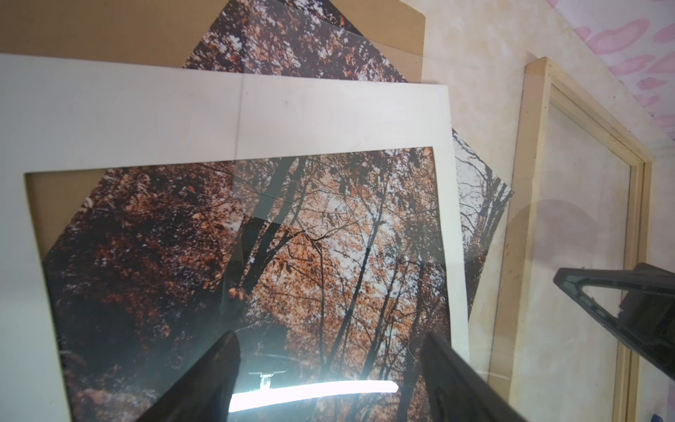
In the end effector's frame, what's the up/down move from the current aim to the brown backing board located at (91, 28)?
up by 11.2 centimeters
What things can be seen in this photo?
There is a photo print of autumn trees, a white mat, a brown board, a wooden frame, a patterned pink and white cloth, and dark gripper parts.
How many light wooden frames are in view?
There is one light wooden frame.
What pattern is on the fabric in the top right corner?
pink petal-like blotches
